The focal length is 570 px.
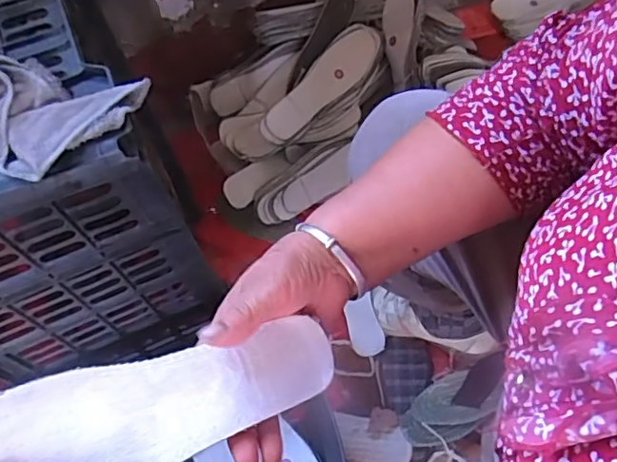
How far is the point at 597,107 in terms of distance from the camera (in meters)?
0.318

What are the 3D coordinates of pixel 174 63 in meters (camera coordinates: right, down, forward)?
(-0.227, -0.287, 1.013)

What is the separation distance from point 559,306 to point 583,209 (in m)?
0.071

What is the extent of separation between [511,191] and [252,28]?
74.7 centimetres

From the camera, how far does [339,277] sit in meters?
0.385

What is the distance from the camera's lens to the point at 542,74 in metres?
0.365

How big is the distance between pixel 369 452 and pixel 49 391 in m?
0.545

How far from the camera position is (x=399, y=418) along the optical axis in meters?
0.757

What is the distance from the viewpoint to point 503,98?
37.7 centimetres

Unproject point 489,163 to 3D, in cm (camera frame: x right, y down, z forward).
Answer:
(12.0, -4.4, 37.2)

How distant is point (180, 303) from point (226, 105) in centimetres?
45.3

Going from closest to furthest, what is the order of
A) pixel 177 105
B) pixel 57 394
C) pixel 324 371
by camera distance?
1. pixel 57 394
2. pixel 324 371
3. pixel 177 105

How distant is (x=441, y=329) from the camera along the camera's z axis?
0.750 m

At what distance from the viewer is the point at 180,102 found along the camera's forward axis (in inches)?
42.43

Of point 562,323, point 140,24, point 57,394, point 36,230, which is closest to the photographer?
point 562,323

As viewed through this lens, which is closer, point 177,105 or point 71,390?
point 71,390

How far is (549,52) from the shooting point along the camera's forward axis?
1.193ft

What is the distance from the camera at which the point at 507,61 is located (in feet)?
1.285

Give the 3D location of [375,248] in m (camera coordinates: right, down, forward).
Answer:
(0.046, 0.012, 0.383)

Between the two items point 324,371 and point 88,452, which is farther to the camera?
point 324,371

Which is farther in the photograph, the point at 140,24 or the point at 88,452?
the point at 140,24

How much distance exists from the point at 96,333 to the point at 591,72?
2.018 feet

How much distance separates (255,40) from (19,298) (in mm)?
641
